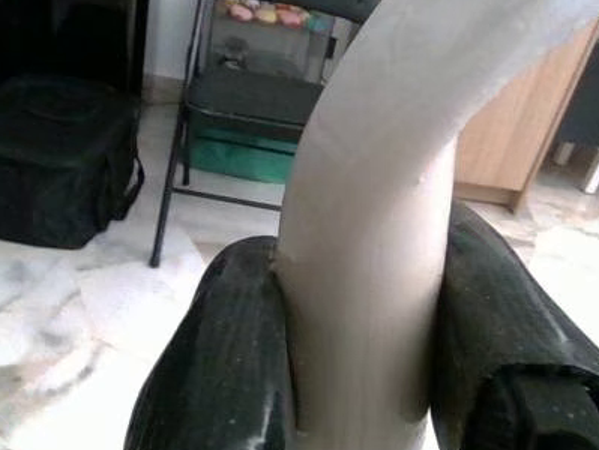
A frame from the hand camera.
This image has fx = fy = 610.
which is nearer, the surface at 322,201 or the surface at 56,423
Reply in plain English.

The closer one is the surface at 322,201.

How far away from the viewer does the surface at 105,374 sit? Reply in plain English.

Estimated at 104.8 centimetres.

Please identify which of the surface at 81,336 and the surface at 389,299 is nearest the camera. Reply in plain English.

Closer: the surface at 389,299

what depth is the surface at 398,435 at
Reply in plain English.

Close to 8.5 centimetres.

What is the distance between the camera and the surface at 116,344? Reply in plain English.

Roughly 111.1 centimetres from the viewpoint.

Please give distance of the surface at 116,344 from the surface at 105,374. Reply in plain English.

Looks like 7.5 centimetres.

